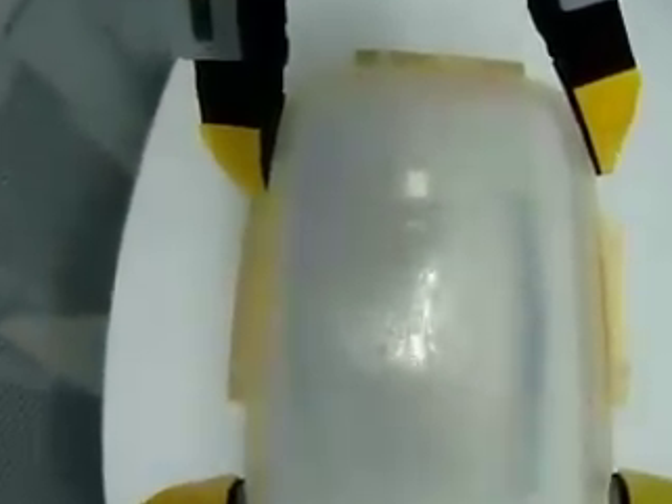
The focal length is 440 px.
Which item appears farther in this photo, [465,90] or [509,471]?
[465,90]

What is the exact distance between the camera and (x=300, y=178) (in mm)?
179

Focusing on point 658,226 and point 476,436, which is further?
point 658,226

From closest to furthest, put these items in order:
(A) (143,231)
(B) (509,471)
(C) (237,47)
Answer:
(C) (237,47), (B) (509,471), (A) (143,231)

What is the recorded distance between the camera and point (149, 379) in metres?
0.20

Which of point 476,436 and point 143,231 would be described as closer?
point 476,436

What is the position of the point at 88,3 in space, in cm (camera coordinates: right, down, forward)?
(-16.4, -15.4, 21.6)

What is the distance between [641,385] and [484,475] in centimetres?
9.5

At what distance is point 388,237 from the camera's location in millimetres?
174

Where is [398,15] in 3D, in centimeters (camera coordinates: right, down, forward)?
(3.4, -15.0, 25.1)

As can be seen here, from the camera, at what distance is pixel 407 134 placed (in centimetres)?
18.4

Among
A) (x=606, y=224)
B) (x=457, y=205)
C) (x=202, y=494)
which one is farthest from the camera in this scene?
(x=606, y=224)

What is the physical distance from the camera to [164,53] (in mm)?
265

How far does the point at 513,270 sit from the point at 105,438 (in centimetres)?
21.1

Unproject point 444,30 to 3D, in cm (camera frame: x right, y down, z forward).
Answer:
(6.1, -13.8, 24.3)

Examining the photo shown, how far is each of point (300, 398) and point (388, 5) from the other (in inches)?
9.39

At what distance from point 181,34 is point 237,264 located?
0.12m

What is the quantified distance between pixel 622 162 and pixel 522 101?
0.08 meters

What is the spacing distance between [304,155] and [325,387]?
9.4 centimetres

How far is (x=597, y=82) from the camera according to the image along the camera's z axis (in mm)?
100

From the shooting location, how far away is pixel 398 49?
24.1 centimetres

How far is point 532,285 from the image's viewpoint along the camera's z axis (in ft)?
0.54

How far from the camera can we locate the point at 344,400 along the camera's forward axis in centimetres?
16.2
